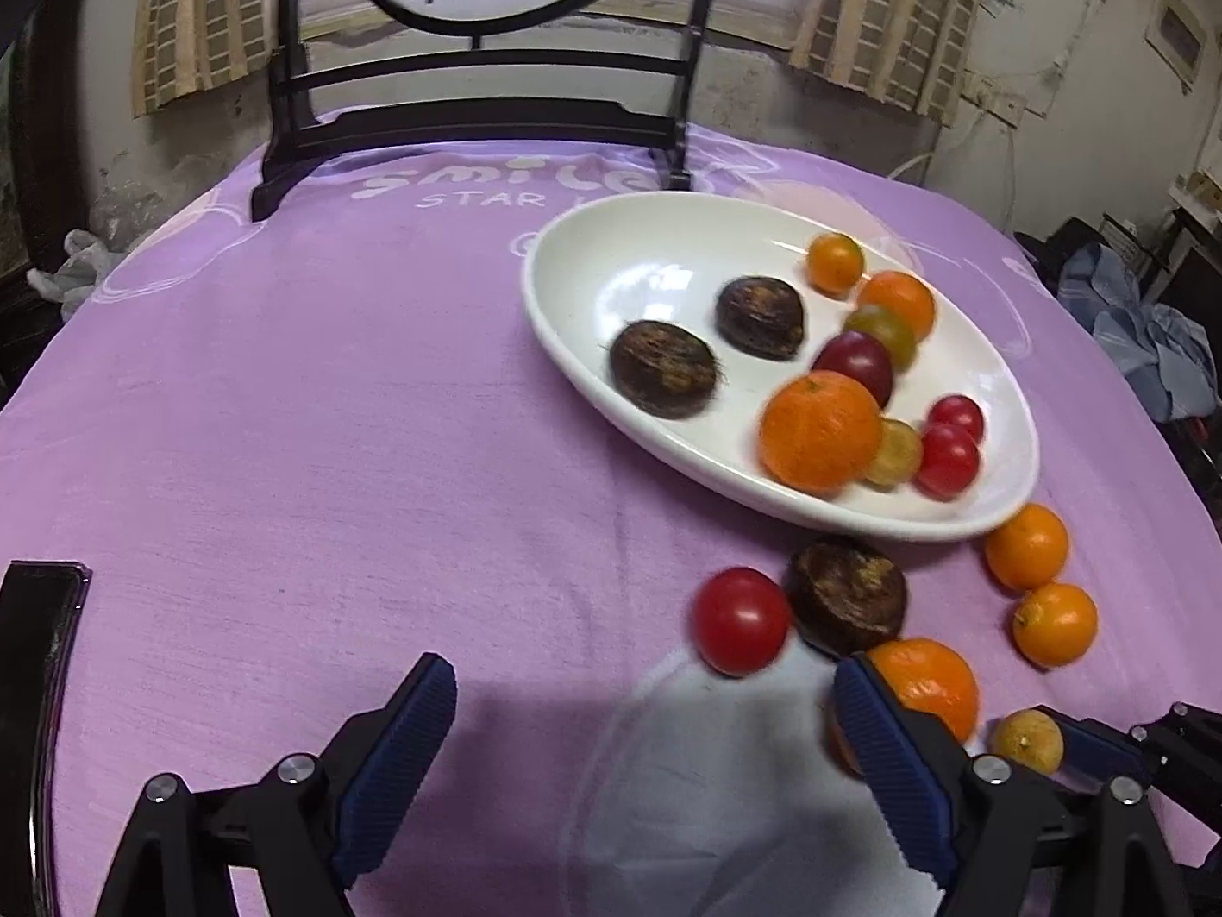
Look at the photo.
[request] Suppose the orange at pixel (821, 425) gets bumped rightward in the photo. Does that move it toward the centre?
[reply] no
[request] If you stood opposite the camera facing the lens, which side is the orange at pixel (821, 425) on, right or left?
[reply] left
